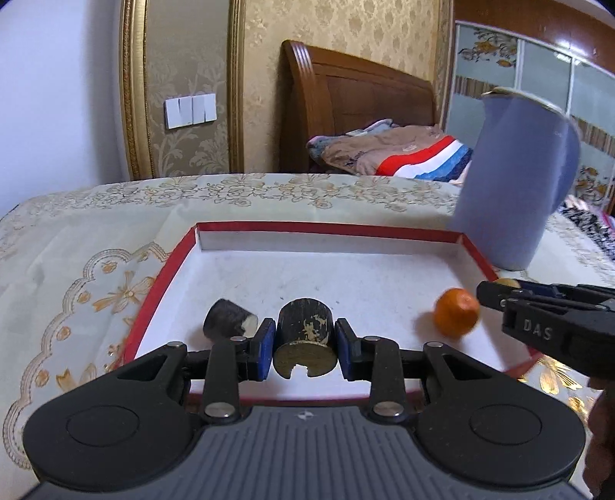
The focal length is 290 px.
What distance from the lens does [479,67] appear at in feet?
7.913

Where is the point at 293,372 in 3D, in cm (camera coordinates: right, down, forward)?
(-0.8, 8.5, 19.8)

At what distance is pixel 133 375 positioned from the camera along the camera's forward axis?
2.85 inches

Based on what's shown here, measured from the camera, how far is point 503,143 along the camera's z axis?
0.918ft

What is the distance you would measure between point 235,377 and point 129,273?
27.0 centimetres

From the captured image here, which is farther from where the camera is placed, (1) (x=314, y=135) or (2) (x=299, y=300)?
(1) (x=314, y=135)

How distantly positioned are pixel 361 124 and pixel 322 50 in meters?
0.444

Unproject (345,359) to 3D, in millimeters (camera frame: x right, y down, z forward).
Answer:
(16, 42, 110)

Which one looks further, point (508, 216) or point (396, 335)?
point (508, 216)

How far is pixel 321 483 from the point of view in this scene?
1.55 inches

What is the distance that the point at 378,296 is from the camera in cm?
27.4

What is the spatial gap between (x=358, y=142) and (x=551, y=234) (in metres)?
0.840

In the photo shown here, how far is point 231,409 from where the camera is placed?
6.1cm

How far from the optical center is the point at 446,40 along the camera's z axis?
79.38 inches

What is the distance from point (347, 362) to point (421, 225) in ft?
1.156

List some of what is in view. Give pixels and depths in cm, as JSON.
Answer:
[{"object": "red tray", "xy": [161, 277], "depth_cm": 23.3}, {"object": "orange", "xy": [456, 316], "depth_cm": 21.6}]

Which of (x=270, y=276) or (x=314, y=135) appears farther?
(x=314, y=135)

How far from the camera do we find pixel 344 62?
3.790ft
